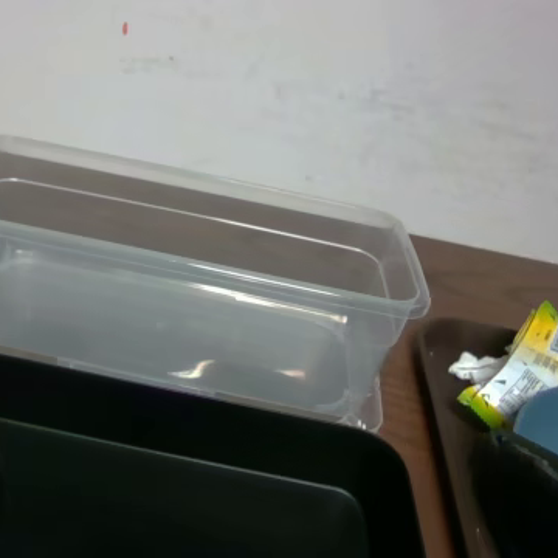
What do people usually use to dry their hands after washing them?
A towel
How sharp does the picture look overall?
A bit soft and blurry
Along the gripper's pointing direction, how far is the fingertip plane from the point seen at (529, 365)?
0.218 metres
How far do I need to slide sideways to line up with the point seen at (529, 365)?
0.205 metres right
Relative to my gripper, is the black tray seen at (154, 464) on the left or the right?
left
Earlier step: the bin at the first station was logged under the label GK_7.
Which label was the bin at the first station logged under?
It was logged under the label GK_7.
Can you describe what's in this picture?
A clear plastic container sits on a brown wooden surface against a pale wall, with a black tray in front and a dark tray holding crumpled packaging on the right.
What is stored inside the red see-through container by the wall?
It's colourless, not red, and looks empty.
